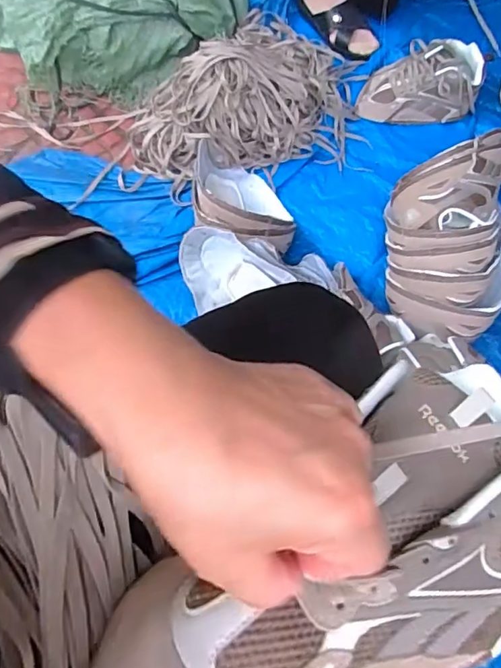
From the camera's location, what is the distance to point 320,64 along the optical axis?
2.985 ft

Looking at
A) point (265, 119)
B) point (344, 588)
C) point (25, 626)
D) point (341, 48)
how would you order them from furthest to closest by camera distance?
point (341, 48) > point (265, 119) > point (25, 626) > point (344, 588)

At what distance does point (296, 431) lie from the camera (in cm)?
18.9

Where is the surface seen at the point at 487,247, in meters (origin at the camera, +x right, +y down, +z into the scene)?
(0.341, -0.124, 0.678)

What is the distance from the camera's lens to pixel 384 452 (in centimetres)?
25.6

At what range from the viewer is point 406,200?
0.70m

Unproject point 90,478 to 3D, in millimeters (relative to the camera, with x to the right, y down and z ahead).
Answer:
(-87, 77, 317)

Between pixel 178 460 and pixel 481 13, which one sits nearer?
pixel 178 460

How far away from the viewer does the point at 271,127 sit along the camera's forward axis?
82.7 centimetres

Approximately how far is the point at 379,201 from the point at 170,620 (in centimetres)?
75.4

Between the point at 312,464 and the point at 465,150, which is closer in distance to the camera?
the point at 312,464

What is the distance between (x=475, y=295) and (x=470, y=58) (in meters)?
0.49

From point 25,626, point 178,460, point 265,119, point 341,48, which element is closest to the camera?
point 178,460

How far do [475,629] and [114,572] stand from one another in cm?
19.3

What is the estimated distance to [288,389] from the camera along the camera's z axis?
0.667 ft

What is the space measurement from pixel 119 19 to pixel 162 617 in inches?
37.02

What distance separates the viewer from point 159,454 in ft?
0.58

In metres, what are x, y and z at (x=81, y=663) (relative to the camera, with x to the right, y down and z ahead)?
(-0.079, 0.158, 0.294)

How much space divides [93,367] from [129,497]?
17.5 cm

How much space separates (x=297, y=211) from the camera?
883 mm

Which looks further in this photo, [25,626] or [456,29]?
[456,29]

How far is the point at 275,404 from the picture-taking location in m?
0.19

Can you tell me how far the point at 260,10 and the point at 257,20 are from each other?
1.41 inches
